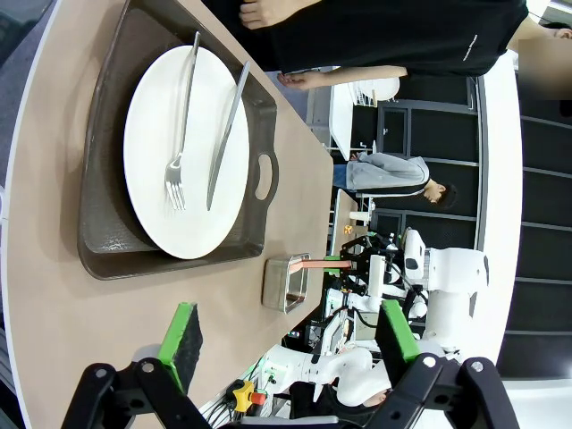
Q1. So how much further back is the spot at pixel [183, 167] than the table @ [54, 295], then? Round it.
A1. 0.14 meters.

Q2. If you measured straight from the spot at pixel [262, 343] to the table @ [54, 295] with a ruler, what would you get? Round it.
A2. 0.54 meters.

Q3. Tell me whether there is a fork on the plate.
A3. Yes, there is.

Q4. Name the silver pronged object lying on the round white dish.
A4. A fork.

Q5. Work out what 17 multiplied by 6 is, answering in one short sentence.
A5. 17 multiplied by 6 is 102.

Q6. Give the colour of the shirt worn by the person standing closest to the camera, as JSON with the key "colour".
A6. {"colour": "black"}

